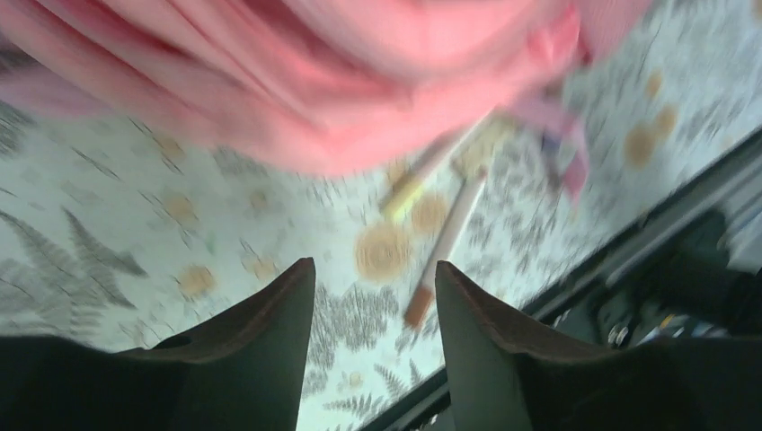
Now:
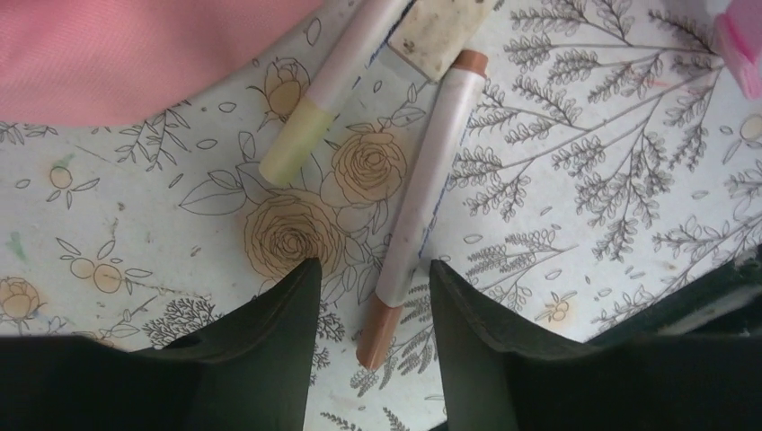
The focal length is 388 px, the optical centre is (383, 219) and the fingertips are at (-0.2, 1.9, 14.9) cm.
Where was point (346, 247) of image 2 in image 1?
[409, 257]
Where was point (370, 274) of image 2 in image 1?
[418, 274]
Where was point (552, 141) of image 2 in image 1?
[504, 213]
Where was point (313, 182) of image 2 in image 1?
[400, 221]
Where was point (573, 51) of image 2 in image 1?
[515, 173]
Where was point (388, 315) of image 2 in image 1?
[430, 298]
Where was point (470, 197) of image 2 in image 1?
[469, 236]
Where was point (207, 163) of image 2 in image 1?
[349, 205]
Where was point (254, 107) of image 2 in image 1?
[382, 179]
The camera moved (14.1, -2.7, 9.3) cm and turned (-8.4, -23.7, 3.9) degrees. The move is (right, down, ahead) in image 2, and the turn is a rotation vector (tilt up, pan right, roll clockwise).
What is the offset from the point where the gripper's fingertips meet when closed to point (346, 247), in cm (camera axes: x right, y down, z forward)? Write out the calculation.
In image 1: (409, 257)
Lens distortion: small
Without the rotation = (409, 257) rotated by (8.4, 23.7, -3.9) degrees = (586, 192)
Disparity in x = 586 - 346 = 240 px
Pixels from centre = 586 - 383 = 203 px
Depth = (focal length * move right - pixels from centre * move ahead) / disparity = (388 * 14.1 - 203 * 9.3) / 240 = (5470.8 - 1887.9) / 240 = 3582.9 / 240 = 14.9 cm
Right of the camera = (x - centre x) * depth / focal length = (346 - 383) * 14.9 / 388 = -1.4 cm
Down from the camera = (y - centre y) * depth / focal length = (247 - 219) * 14.9 / 388 = 1.1 cm
From the fingertips = (right, down, depth) - fingertips = (-1.4, 1.1, 14.9) - (-0.2, 1.9, 14.9) = (-1.2, -0.8, 0.0) cm
Would the fingertips close on that exact spot? maybe
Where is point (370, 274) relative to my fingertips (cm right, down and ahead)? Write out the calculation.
In image 1: (418, 274)
Lens distortion: small
Without the rotation = (418, 274) rotated by (8.4, 23.7, -3.9) degrees = (598, 211)
Disparity in x = 598 - 370 = 228 px
Pixels from centre = 598 - 383 = 215 px
Depth = (focal length * move right - pixels from centre * move ahead) / disparity = (388 * 14.1 - 215 * 9.3) / 228 = (5470.8 - 1999.5) / 228 = 3471.3 / 228 = 15.2 cm
Right of the camera = (x - centre x) * depth / focal length = (370 - 383) * 15.2 / 388 = -0.5 cm
Down from the camera = (y - centre y) * depth / focal length = (274 - 219) * 15.2 / 388 = 2.2 cm
From the fingertips = (right, down, depth) - fingertips = (-0.5, 2.2, 15.2) - (-0.2, 1.9, 14.9) = (-0.3, 0.3, 0.3) cm
Would the fingertips close on that exact spot? yes
